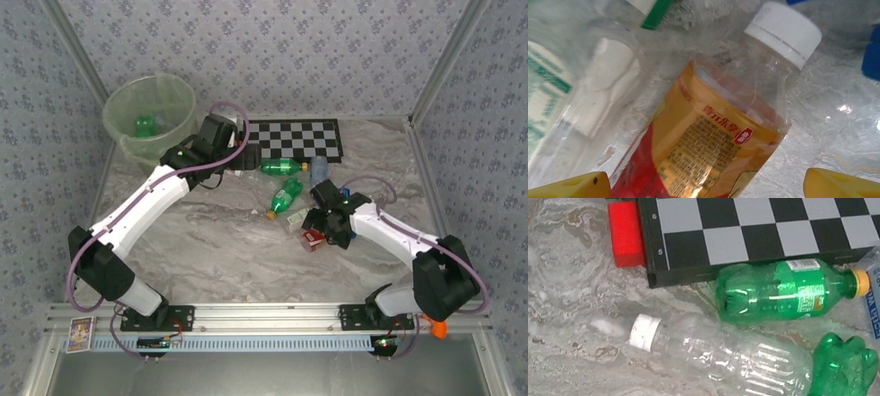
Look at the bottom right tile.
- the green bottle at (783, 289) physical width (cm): 5.7
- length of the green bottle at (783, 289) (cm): 16.2
